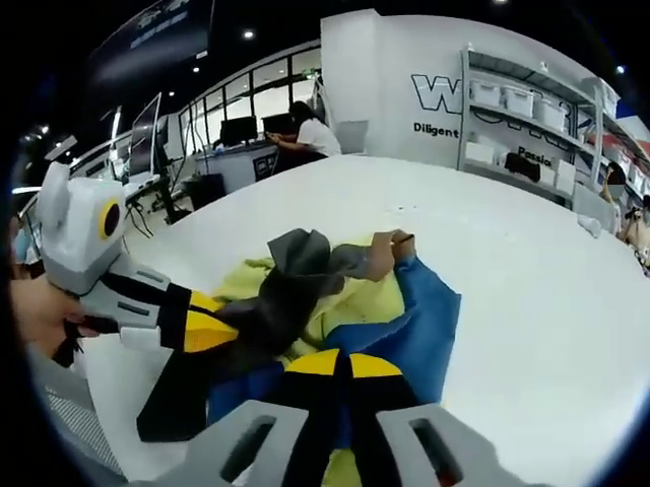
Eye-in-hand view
Okay, the point at 182,334 versus the point at 360,377: which one's closer to the camera? Use a full sentence.
=> In this photo, of the point at 182,334 and the point at 360,377, the one closer to the camera is the point at 360,377.
Is the point at 415,83 at less than 3 meters from the camera?
=> yes
Report the depth value at the point at 466,128. In meters, please. Use a full sentence.
=> The distance from the camera to the point at 466,128 is 1.36 meters.
By how much does the camera's distance to the point at 491,121 exceed its distance to the point at 405,258, in meters? Use a full sentence.
=> The front-to-back separation from the point at 405,258 back to the point at 491,121 is 1.30 meters.
Camera-to-point at 247,148 range, in meters? Use a full sentence.
=> The picture puts the point at 247,148 at a depth of 1.95 meters.
how far apart the point at 360,377 and the point at 491,121
In meters, please. Use a full sentence.
=> The Euclidean distance from the point at 360,377 to the point at 491,121 measures 2.71 meters.
